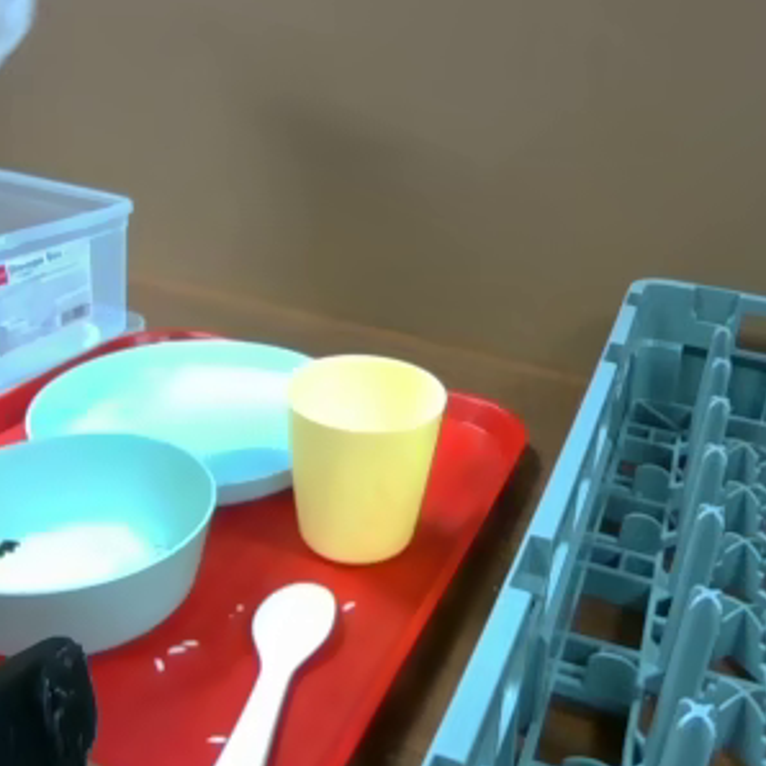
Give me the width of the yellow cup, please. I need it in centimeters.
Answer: 6.3
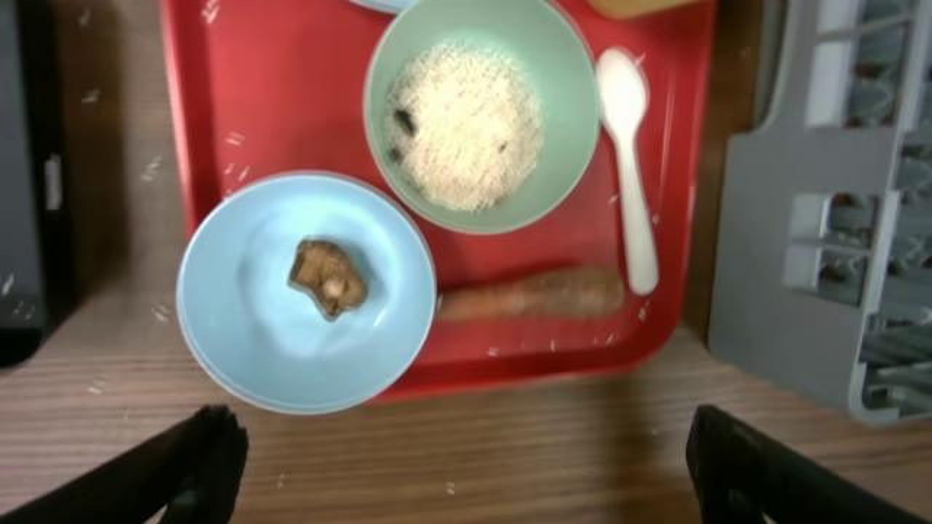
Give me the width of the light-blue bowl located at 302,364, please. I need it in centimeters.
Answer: 11.8
